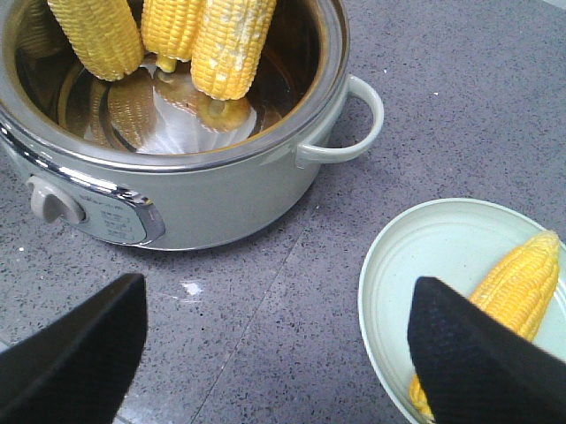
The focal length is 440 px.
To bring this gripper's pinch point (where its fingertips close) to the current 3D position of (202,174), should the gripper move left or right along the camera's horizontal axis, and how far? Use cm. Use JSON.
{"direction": "left", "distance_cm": 4.5}

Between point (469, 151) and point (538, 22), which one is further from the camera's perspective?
point (538, 22)

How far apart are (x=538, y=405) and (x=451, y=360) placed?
0.100ft

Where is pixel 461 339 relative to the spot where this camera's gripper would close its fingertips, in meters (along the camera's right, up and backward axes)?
(0.036, 0.001, 0.029)

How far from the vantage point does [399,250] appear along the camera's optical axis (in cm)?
36.3

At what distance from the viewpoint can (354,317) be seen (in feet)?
1.136

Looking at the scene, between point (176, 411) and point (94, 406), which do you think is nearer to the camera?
point (94, 406)

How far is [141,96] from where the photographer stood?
0.358 meters

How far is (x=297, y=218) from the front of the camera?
38.1cm

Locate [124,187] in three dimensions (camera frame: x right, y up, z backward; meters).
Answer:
(-0.089, 0.006, -0.247)

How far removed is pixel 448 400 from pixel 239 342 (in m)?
0.249

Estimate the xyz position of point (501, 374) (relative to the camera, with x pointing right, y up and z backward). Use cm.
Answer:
(3.7, -3.0, -7.6)

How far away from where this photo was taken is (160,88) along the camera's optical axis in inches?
14.32

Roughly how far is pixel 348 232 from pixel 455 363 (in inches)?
11.35

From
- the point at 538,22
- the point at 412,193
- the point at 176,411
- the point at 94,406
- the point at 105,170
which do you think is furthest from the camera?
the point at 538,22

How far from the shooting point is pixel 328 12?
1.021 feet

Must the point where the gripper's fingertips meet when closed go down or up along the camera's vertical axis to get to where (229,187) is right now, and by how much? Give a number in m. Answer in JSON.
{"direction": "up", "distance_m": 0.036}

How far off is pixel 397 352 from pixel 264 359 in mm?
99

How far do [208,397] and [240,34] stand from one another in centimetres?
25.7

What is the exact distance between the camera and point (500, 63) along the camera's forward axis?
1.663ft

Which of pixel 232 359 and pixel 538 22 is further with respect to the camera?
pixel 538 22

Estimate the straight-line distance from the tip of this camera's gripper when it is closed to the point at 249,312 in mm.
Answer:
228

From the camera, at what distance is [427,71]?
48.8cm

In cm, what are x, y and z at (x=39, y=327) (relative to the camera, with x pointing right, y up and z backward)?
(-17.4, -9.3, -31.7)

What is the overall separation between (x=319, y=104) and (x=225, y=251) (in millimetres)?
151

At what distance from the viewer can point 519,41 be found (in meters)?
0.530

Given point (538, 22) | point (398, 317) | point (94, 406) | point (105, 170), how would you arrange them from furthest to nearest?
point (538, 22)
point (398, 317)
point (105, 170)
point (94, 406)
